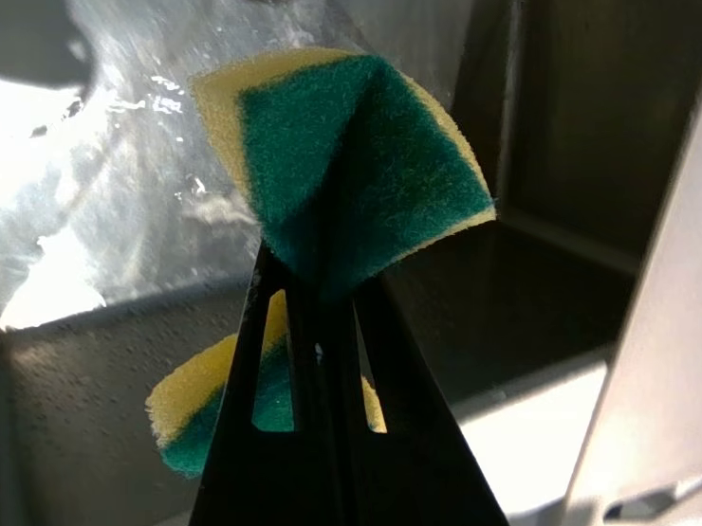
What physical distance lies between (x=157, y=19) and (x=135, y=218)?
0.447 feet

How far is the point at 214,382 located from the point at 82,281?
33.6 cm

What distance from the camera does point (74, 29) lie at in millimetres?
368

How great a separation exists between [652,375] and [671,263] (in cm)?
8.4

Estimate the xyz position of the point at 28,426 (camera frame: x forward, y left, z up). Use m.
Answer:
(0.326, 0.183, -0.094)

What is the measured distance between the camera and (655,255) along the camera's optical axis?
0.392 metres

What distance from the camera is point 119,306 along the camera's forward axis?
1.427ft

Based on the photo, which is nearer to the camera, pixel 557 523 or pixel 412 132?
pixel 412 132

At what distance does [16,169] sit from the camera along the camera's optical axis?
36.9 cm

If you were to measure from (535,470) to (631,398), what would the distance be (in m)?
0.084

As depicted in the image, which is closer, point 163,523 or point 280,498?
point 280,498

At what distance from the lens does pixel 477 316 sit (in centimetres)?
46.3

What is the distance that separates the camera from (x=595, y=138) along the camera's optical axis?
0.528 meters

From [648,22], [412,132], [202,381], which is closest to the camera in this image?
[412,132]

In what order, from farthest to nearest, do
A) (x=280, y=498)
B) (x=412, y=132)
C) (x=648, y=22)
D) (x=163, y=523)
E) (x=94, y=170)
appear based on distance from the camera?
(x=648, y=22) > (x=94, y=170) > (x=163, y=523) > (x=412, y=132) > (x=280, y=498)

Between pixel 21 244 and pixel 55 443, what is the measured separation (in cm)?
14.2

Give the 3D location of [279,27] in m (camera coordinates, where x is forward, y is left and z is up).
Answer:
(0.447, 0.053, 0.172)

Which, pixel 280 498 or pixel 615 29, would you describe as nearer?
pixel 280 498

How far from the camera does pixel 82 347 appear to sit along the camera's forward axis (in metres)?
0.397

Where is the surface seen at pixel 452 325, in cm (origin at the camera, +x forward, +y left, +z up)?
(44.9, -6.9, -4.4)

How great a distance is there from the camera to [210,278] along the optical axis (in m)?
0.472

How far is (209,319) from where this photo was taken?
0.440 m

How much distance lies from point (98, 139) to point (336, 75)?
0.346 m
